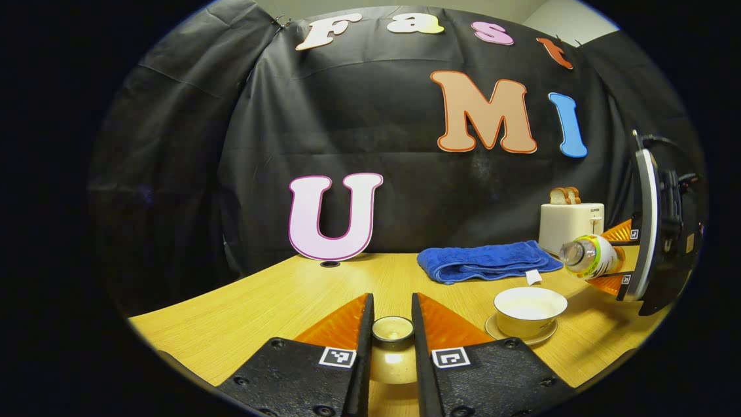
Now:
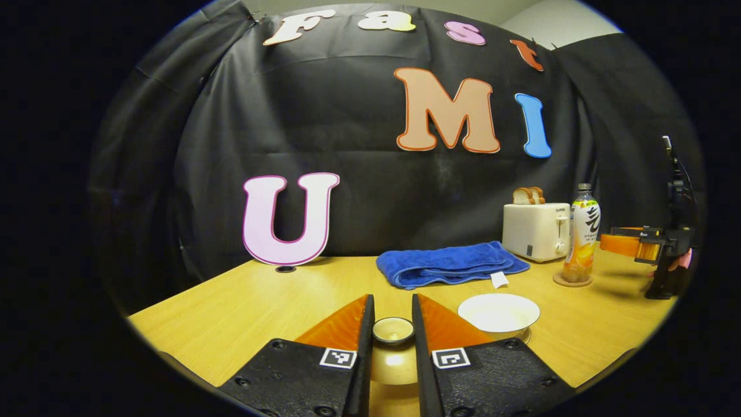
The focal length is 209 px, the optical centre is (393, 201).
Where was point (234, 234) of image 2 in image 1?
[280, 231]
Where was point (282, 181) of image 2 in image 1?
[327, 180]
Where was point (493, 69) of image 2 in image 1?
[525, 69]
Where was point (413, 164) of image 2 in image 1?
[453, 165]
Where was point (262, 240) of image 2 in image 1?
[307, 237]
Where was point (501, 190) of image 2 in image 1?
[538, 189]
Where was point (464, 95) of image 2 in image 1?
[499, 97]
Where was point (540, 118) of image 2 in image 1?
[574, 117]
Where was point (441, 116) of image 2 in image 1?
[479, 117]
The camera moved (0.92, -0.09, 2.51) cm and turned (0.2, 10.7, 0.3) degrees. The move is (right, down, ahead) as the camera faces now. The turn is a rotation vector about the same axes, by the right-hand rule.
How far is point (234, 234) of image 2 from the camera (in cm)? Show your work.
In image 1: (280, 231)
Lens distortion: too large to triangulate
Depth by eye: about 46.7 cm
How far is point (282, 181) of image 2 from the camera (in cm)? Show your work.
In image 1: (327, 180)
Lens distortion: too large to triangulate
Depth by eye: about 54.4 cm
